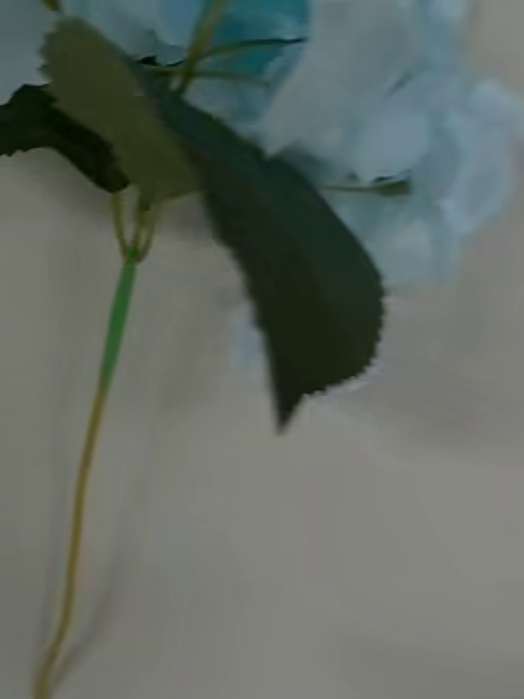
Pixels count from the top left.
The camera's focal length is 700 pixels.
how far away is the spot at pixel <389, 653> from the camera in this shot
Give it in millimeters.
252 mm
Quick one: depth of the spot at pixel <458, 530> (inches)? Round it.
9 in
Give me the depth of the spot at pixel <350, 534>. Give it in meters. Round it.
0.24 m
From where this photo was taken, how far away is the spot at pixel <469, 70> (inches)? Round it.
8 in
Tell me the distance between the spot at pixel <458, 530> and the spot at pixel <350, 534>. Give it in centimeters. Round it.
4 cm
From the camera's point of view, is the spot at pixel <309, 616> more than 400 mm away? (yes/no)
No
